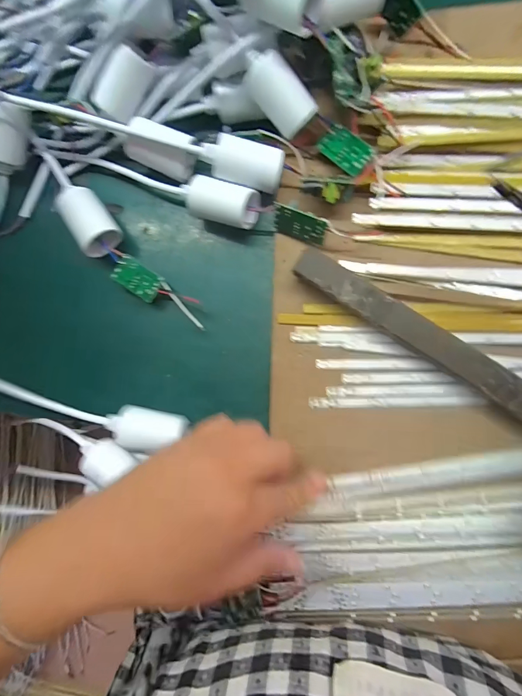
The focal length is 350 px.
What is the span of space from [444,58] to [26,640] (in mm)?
412

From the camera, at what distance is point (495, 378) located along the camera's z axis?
0.697ft

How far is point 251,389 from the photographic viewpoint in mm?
251

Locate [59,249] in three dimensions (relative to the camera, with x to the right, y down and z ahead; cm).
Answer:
(-16.3, -8.0, 28.6)

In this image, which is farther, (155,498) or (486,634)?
(486,634)

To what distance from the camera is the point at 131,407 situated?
0.794 ft

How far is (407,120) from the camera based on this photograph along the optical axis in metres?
0.227

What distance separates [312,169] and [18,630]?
0.308m

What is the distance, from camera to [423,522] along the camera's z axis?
224mm

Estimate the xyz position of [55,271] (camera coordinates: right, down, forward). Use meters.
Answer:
(-0.167, -0.063, 0.288)

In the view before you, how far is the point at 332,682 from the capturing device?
161mm

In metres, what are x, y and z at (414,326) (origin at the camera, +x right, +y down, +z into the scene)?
(0.097, -0.013, 0.223)

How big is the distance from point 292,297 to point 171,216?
0.111 meters

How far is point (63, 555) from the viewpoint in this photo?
0.559 ft

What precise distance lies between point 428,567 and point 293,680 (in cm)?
11.4

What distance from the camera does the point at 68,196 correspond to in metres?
0.250

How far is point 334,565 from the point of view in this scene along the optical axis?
0.237 m

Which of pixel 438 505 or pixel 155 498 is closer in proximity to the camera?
pixel 155 498

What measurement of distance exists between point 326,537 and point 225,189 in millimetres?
243

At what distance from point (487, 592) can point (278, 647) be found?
0.141m

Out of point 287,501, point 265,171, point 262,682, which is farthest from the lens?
point 265,171

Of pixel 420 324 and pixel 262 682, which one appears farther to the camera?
pixel 420 324

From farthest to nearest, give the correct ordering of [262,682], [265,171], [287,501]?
[265,171], [287,501], [262,682]
